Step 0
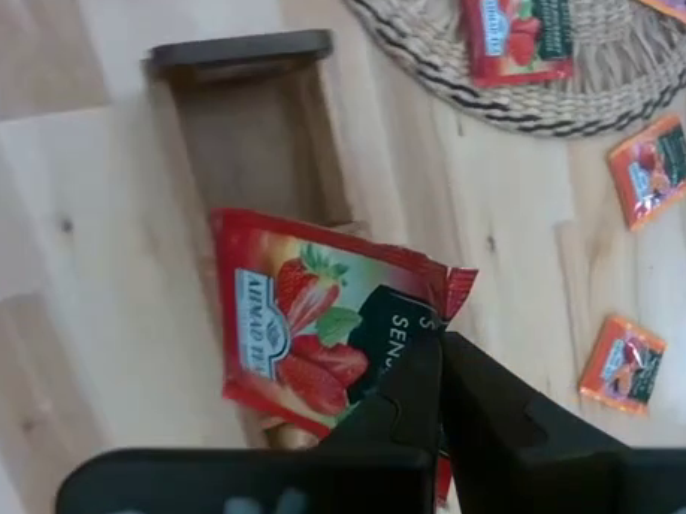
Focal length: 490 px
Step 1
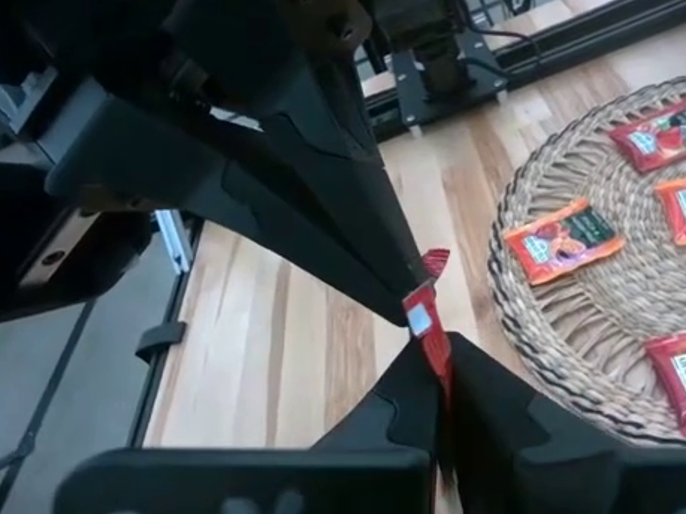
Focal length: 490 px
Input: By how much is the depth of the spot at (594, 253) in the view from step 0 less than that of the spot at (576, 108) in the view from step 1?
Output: 14.5 cm.
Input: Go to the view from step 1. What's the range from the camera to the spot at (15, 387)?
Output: About 211.3 cm.
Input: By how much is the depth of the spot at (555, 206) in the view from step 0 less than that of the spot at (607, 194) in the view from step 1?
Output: 6.4 cm.
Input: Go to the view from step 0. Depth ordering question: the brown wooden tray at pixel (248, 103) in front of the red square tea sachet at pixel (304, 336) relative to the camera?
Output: No.
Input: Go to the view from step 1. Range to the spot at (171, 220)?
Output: About 61.4 cm.
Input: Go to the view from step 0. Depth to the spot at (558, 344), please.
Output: About 33.4 cm.
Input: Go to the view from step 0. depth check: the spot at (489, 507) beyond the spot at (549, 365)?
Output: No.
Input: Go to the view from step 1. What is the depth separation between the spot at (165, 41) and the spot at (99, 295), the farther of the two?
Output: About 6.0 cm.
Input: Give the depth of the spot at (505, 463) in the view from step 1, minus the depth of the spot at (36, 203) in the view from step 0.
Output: -16.8 cm.
